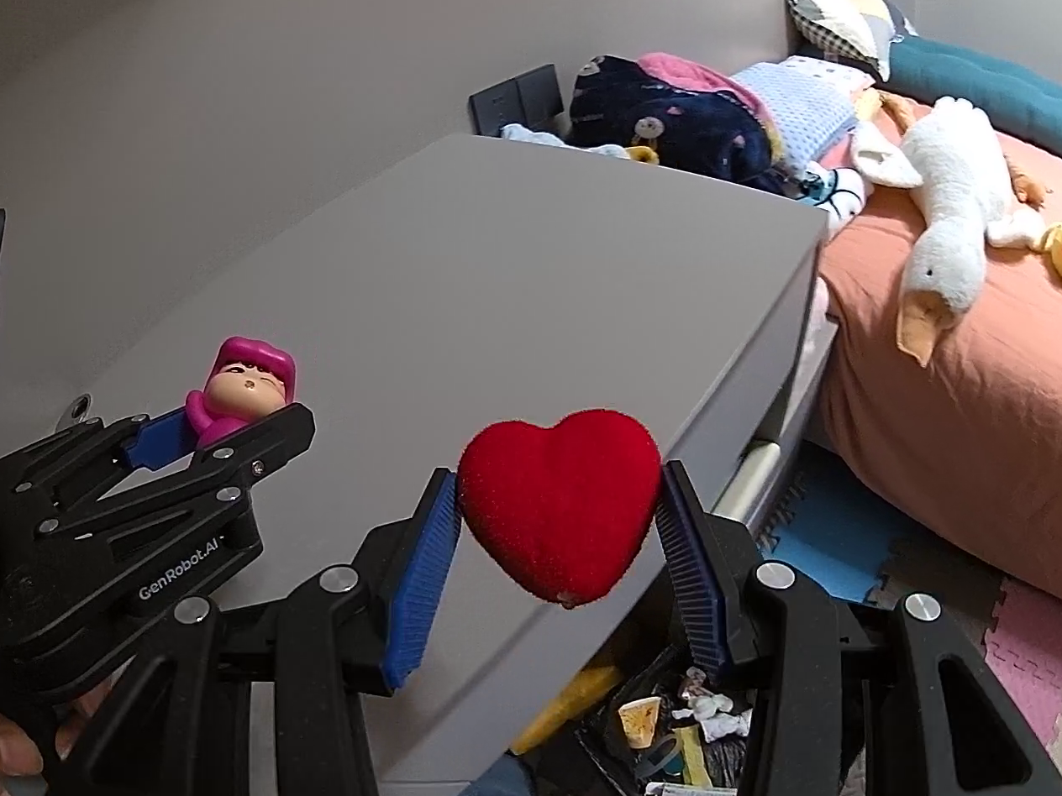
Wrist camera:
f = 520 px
Along the camera's depth axis, the red heart relative to the teal cushion at column 922, row 78 is closer.
direction to move the red heart to reach the teal cushion at column 922, row 78, left or right: right
The answer for where the red heart is vertically in the image relative to the teal cushion at column 922, row 78 is down.
